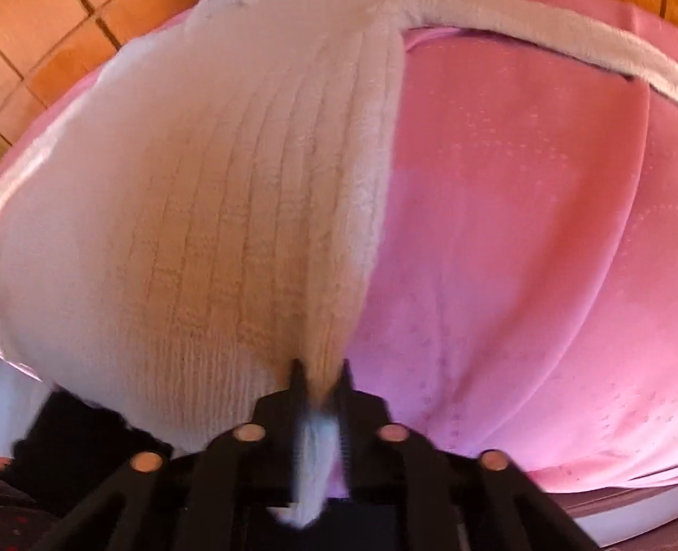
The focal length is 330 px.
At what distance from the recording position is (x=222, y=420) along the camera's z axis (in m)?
0.114

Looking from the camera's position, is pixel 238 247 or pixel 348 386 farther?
pixel 238 247

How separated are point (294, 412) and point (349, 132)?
0.370 ft

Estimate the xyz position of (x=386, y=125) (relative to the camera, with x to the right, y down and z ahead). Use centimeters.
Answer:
(2.2, -6.7, 13.7)

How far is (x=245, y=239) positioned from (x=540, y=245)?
12.4 cm

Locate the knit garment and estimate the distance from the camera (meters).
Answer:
(206,209), 0.141 meters

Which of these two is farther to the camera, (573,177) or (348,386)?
(573,177)

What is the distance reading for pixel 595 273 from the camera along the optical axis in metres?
0.108

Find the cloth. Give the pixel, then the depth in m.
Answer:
(556, 263), 0.117 m

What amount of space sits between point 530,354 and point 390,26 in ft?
0.680

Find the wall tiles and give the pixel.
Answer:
(61, 9)

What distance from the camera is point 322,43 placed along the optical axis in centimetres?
18.0

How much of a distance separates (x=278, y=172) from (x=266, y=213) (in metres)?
0.020

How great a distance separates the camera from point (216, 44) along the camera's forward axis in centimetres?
22.5

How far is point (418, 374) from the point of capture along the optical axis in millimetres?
115

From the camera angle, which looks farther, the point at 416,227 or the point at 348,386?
the point at 416,227

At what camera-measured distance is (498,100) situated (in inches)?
6.31

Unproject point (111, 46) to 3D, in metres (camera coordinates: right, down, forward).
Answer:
(-0.476, -0.512, 0.465)

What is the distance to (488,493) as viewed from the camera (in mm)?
53

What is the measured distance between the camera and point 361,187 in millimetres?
125
